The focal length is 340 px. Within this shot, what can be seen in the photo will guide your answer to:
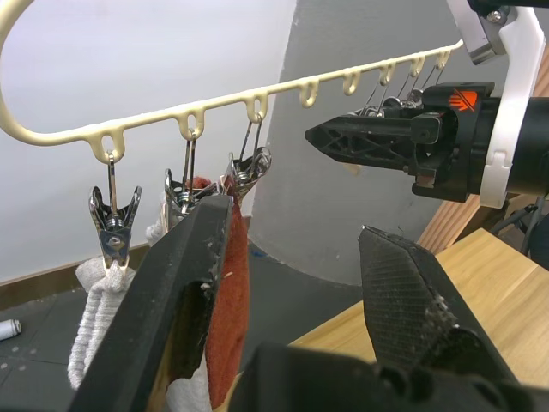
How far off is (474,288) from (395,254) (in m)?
0.43

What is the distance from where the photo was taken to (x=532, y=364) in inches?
13.67

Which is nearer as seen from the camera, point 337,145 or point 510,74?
point 510,74

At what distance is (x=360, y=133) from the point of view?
0.599 ft

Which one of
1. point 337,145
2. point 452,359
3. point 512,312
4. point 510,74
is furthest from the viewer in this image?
point 512,312

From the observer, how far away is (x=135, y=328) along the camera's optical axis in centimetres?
6.0

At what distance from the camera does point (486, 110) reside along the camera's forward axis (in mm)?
153

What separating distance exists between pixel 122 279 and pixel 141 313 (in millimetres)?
93

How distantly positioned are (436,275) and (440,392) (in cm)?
2.7

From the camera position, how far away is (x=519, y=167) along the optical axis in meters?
0.15

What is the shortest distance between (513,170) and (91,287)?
0.634 ft

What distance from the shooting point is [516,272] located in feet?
1.50

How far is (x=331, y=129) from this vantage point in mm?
196

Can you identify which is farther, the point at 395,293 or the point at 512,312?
the point at 512,312

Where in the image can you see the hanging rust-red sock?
(230, 300)

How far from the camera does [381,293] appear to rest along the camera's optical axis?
8.7 cm

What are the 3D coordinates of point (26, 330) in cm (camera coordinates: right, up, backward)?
(-62.0, -31.2, -85.9)

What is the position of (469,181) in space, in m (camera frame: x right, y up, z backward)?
(0.098, 0.013, -0.164)
